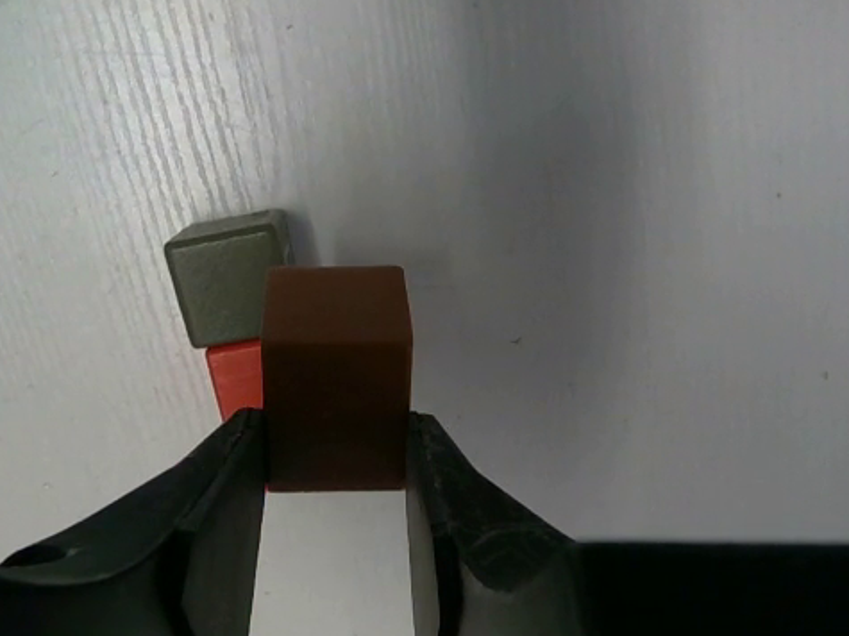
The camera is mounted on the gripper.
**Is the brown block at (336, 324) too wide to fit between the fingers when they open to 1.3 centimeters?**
Yes

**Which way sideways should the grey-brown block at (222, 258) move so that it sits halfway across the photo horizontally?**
Right

